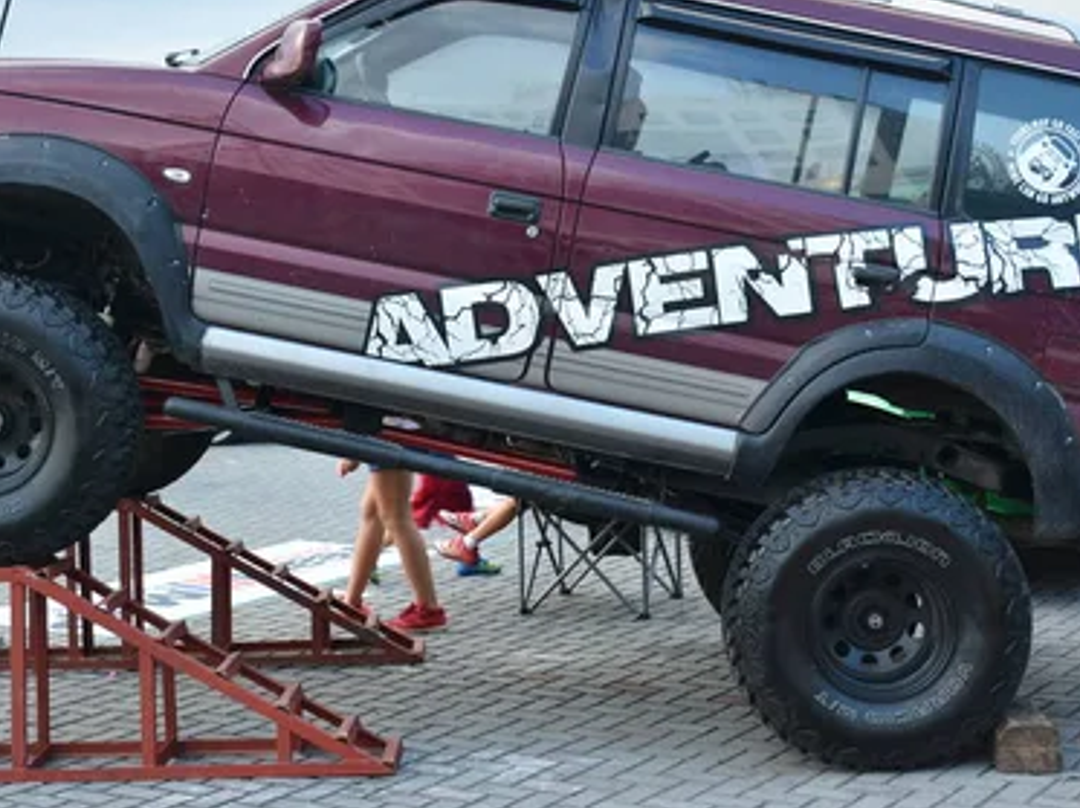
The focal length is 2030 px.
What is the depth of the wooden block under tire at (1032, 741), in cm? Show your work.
Edge pixels: (991, 750), (1062, 750)
Actual size ≈ 23.3 cm
Size in the image = 1062 − 991 = 71 px
Depth = focal length × actual size ÷ size in the image = 2030 × 23.3 ÷ 71 = 666.2 cm
